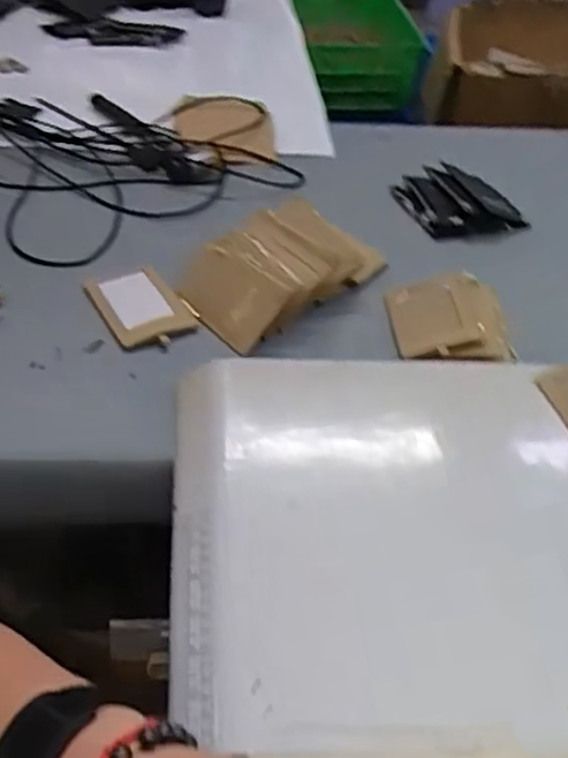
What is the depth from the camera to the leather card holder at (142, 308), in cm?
70.1
